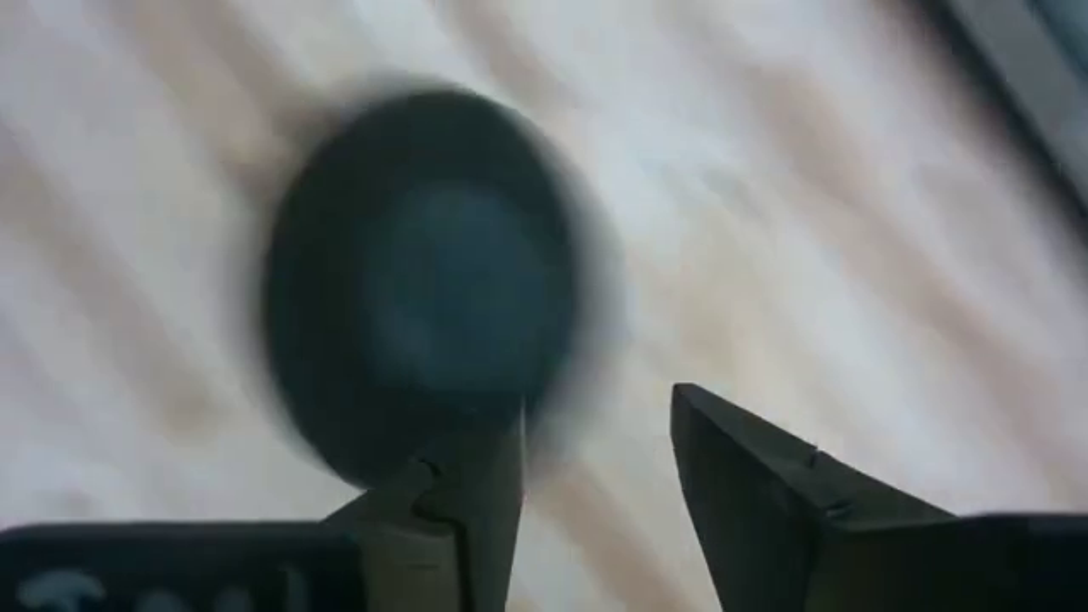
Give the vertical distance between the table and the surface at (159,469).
0 millimetres

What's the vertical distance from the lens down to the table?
340 millimetres

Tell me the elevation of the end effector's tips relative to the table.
231 millimetres

